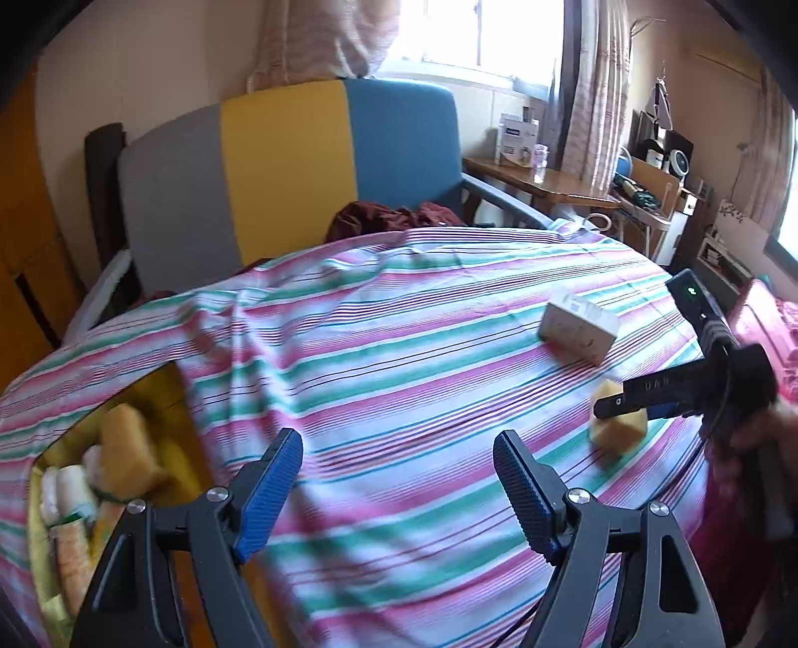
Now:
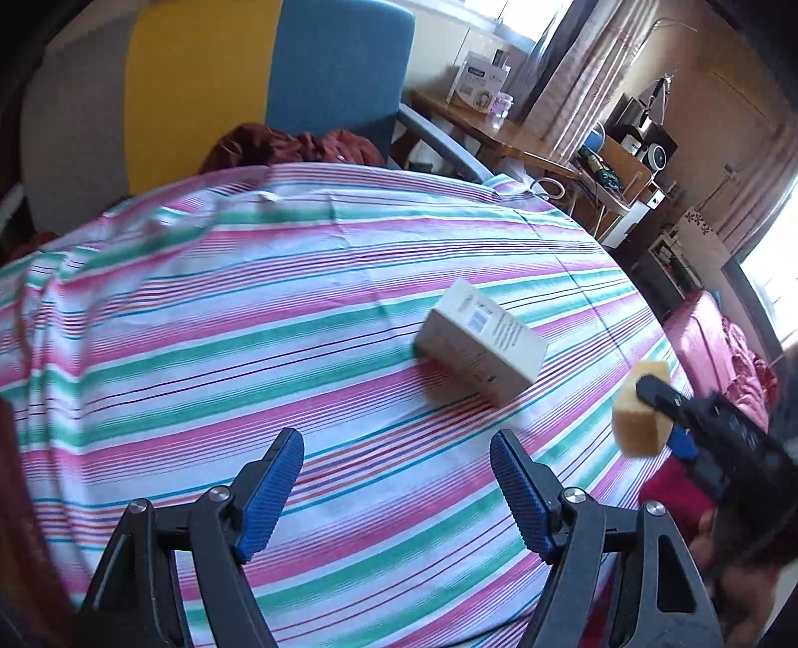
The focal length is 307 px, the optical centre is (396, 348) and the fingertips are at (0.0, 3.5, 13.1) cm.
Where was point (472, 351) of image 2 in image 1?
[576, 325]
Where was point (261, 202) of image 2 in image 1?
[411, 254]
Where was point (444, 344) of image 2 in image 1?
[557, 326]
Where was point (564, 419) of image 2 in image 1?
[645, 372]
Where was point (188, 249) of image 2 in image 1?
[367, 285]
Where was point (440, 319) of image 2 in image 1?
[553, 308]
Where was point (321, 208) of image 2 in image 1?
[451, 257]
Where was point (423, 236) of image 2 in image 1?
[521, 270]
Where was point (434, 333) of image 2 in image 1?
[551, 320]
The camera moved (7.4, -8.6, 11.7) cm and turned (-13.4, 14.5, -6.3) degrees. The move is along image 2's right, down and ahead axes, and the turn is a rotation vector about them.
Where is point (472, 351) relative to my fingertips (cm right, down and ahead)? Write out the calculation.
Same point in image 1: (576, 325)
Lens distortion: large, but it has little effect on this depth
Without the rotation = (576, 325) rotated by (13.4, -14.5, 6.3) degrees = (493, 271)
Shift in y = 271 - 351 = -80 px
Pixels from centre = 271 - 348 = -77 px
Depth = (focal length * move down - pixels from centre * move ahead) / shift = (307 * (-8.6) - (-77) * 11.7) / (-80) = (-2640.2 - (-900.9)) / (-80) = -1739.3 / (-80) = 21.7 cm
Right of the camera = (x - centre x) * depth / focal length = (472 - 396) * 21.7 / 307 = 5.4 cm
Down from the camera = (y - centre y) * depth / focal length = (351 - 348) * 21.7 / 307 = 0.2 cm
Offset = (right, down, depth) - fingertips = (5.4, 0.2, 21.7) - (0.0, 3.5, 13.1) = (5.4, -3.3, 8.6) cm
Would the fingertips close on that exact spot? no
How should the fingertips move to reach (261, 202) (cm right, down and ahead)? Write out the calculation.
Same point in image 1: (411, 254)
Lens distortion: too large to triangulate
Estimated depth ~ 26.2 cm
Right of the camera ~ -13.7 cm
Down from the camera ~ -14.7 cm
Offset = (right, down, depth) - fingertips = (-13.7, -14.7, 26.2) - (0.0, 3.5, 13.1) = (-13.7, -18.2, 13.1) cm
Would the fingertips close on that exact spot? no
